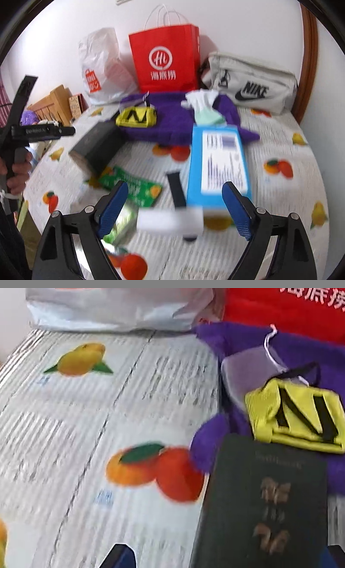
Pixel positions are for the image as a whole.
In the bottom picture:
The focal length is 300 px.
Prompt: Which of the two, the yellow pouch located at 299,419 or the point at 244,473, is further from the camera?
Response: The yellow pouch located at 299,419.

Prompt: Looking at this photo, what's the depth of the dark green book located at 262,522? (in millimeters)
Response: 158 millimeters.

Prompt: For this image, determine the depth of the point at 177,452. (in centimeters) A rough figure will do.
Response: 26 centimeters.

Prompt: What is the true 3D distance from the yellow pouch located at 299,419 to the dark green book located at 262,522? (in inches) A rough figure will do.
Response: 6 inches.

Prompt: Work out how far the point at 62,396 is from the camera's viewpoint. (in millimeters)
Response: 307 millimeters.

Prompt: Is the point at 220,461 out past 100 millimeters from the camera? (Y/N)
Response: Y.

